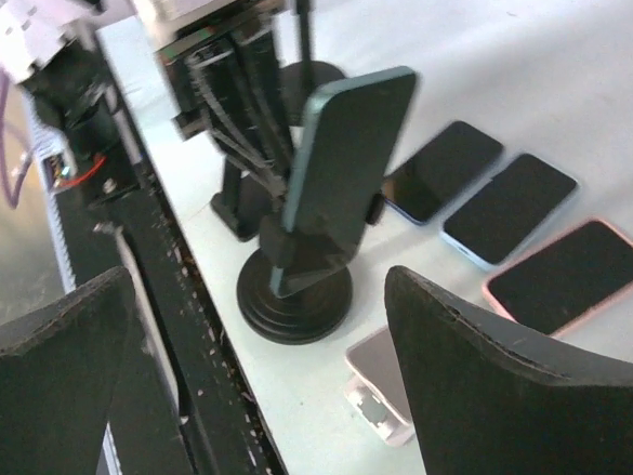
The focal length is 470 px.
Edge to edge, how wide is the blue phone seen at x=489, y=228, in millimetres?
70 millimetres.
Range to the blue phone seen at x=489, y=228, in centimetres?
47.2 centimetres.
